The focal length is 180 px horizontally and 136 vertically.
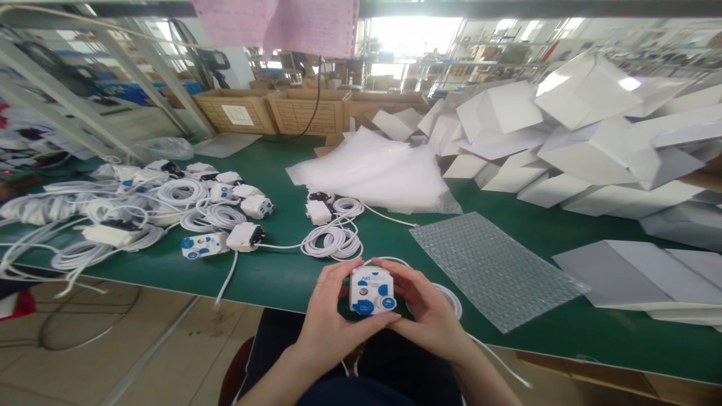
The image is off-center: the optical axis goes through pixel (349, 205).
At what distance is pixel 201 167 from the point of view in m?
0.53

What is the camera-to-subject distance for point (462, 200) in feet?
2.06

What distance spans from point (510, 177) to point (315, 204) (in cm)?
52.4

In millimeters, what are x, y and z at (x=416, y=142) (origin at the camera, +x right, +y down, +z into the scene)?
(207, -260, 557)

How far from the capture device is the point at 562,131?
360mm

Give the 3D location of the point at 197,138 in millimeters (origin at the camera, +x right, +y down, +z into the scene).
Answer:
(-714, -418, 839)

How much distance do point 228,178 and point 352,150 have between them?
34.2cm

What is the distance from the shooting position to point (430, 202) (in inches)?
17.13

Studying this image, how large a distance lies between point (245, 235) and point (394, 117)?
592 mm

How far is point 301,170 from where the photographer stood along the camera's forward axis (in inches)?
18.64

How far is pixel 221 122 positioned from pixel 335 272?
100.4 cm

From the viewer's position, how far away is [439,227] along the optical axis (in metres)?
0.41

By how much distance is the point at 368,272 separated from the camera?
227 mm

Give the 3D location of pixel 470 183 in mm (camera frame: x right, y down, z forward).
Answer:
(398, -96, 591)

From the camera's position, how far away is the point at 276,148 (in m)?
0.99

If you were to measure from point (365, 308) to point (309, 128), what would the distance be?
888 millimetres

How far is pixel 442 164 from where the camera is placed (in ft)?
1.81
